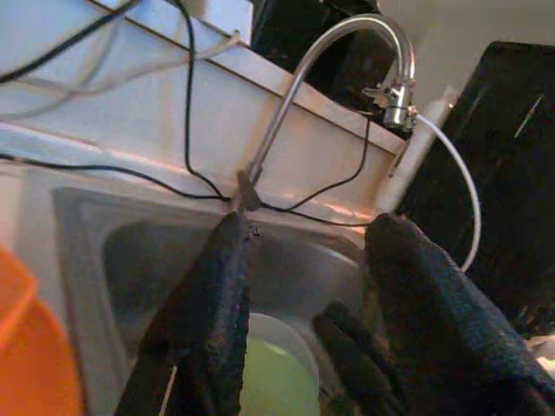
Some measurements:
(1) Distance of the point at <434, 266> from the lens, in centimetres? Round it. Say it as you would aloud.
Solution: seven centimetres
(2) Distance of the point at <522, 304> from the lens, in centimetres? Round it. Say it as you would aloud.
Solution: fifty-four centimetres
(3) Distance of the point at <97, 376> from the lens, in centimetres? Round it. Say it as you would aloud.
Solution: twenty-one centimetres
